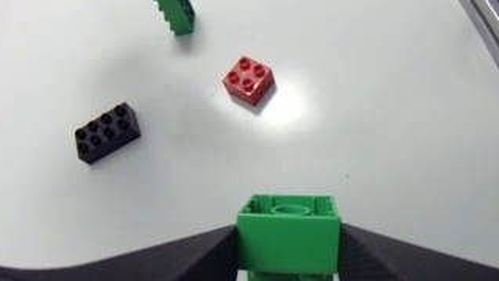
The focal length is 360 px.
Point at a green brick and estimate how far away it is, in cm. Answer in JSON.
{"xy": [289, 242], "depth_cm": 10.4}
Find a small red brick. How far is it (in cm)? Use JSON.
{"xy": [250, 81], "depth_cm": 29.4}
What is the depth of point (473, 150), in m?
0.263
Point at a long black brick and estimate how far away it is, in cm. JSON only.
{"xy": [106, 131], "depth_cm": 29.6}
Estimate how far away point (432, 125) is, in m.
0.277
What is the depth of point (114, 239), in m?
0.274
